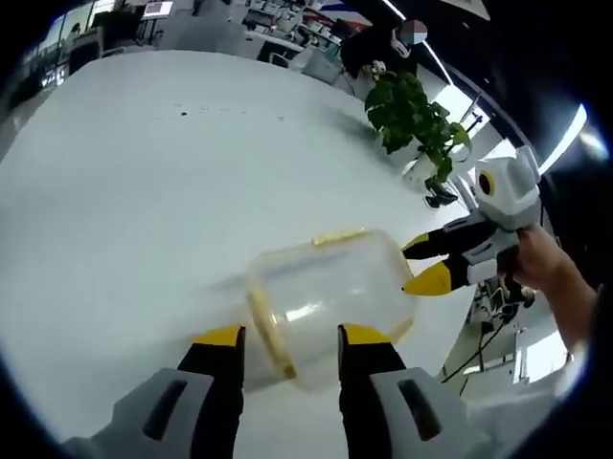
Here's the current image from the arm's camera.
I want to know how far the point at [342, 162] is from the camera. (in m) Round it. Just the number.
0.41

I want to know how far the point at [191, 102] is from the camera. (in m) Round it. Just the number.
0.30

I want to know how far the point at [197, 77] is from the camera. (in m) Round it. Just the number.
0.36

